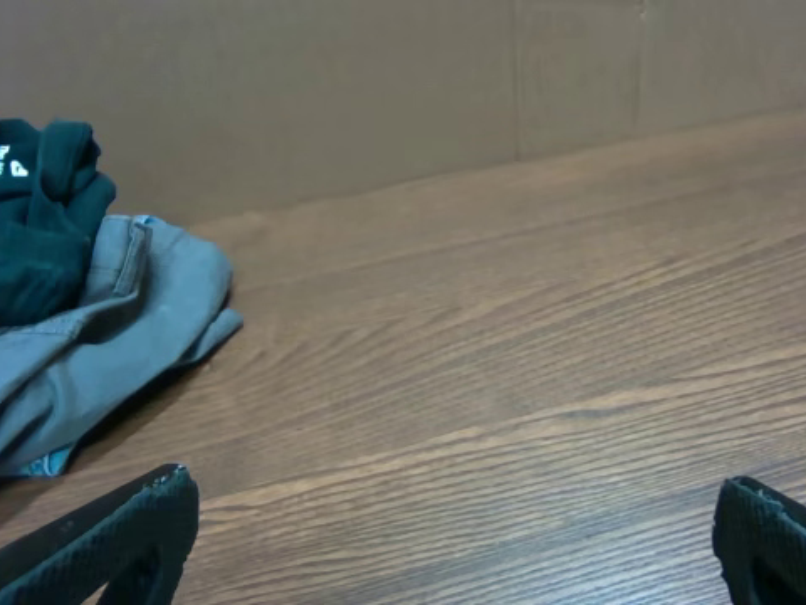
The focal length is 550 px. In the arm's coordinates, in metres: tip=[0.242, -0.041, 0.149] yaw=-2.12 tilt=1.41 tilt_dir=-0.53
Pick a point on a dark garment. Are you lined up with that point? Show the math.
Dark garment: at (15, 192)
Where the gripper would land if lowered straight down: below the picture
Offset right in the picture ~ -0.269 m
Offset up in the picture ~ 0.242 m
Picture right, in the arm's axes = (cos(yaw), sin(yaw)) = (cos(-2.12), sin(-2.12)) = (-0.522, -0.853)
Picture up, in the arm's axes = (-sin(yaw), cos(yaw)) = (0.853, -0.522)
Move = offset right * picture right + offset up * picture up = -0.269 * (-0.522, -0.853) + 0.242 * (0.853, -0.522) = (0.347, 0.103) m
Goal = tip + move = (0.242, -0.041) + (0.347, 0.103) = (0.589, 0.062) m
Distance to move = sqrt(0.347**2 + 0.103**2) = 0.362 m
Lined up (within 0.02 m)? 0.362 >= 0.02, so no
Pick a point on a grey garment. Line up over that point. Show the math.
Grey garment: at (24, 385)
Where the gripper would land if lowered straight down: below the picture
Offset right in the picture ~ -0.239 m
Offset up in the picture ~ 0.148 m
Picture right, in the arm's axes = (cos(yaw), sin(yaw)) = (cos(-2.12), sin(-2.12)) = (-0.522, -0.853)
Picture up, in the arm's axes = (-sin(yaw), cos(yaw)) = (0.853, -0.522)
Move = offset right * picture right + offset up * picture up = -0.239 * (-0.522, -0.853) + 0.148 * (0.853, -0.522) = (0.251, 0.127) m
Goal = tip + move = (0.242, -0.041) + (0.251, 0.127) = (0.493, 0.086) m
Distance to move = sqrt(0.251**2 + 0.127**2) = 0.281 m
Lined up before the move (within 0.02 m)? 0.281 >= 0.02, so no
